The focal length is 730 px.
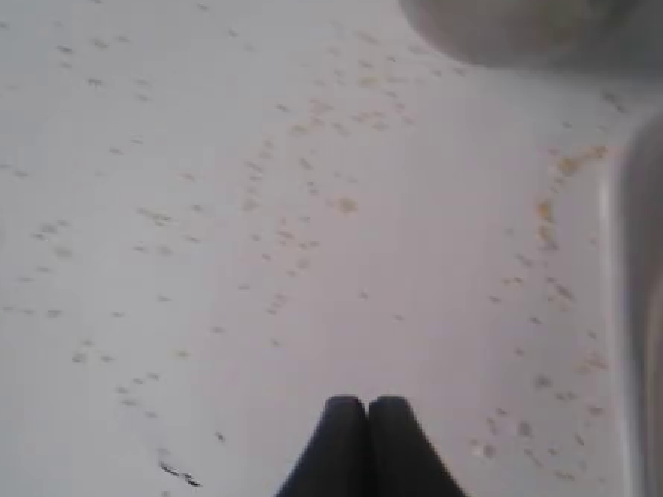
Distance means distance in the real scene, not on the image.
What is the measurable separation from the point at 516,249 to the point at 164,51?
12.4 cm

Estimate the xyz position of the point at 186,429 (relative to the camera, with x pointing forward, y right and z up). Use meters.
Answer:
(0.225, -0.044, -0.055)

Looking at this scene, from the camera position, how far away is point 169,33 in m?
0.229

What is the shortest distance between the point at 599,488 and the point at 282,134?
14.4 cm

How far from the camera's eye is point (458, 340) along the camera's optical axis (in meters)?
0.221

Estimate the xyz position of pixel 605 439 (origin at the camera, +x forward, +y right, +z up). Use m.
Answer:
(0.218, 0.082, -0.057)

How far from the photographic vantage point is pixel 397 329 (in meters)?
0.222

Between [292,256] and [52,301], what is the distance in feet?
0.244

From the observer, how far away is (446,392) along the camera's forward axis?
221mm

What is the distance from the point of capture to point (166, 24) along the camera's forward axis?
0.753 feet

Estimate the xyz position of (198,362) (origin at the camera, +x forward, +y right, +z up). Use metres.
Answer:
(0.225, -0.040, -0.035)

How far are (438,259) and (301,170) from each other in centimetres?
5.0

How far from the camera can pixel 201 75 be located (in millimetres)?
228

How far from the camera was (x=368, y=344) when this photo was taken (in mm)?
222

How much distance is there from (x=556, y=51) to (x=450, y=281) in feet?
0.252

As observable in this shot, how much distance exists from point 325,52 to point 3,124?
101 millimetres

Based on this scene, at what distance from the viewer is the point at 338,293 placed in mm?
223

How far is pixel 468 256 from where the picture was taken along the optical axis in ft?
0.726
